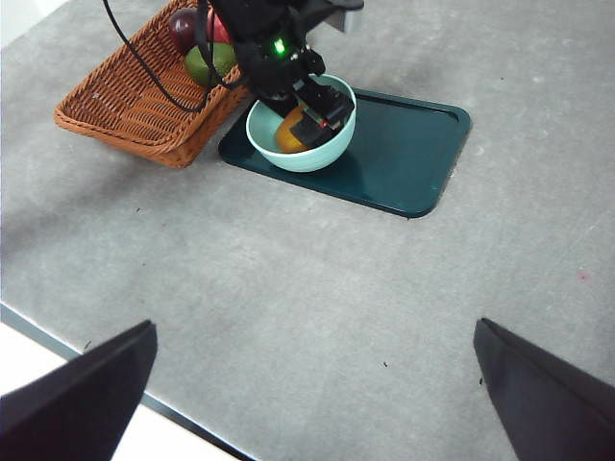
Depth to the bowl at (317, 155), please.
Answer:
Close to 43.6 centimeters.
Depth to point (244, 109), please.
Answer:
Close to 56.9 centimeters.
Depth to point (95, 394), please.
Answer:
Close to 9.5 centimeters.
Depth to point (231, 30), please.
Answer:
Close to 38.4 centimeters.
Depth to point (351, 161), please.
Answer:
Close to 48.5 centimeters.
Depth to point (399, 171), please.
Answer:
Close to 46.7 centimeters.
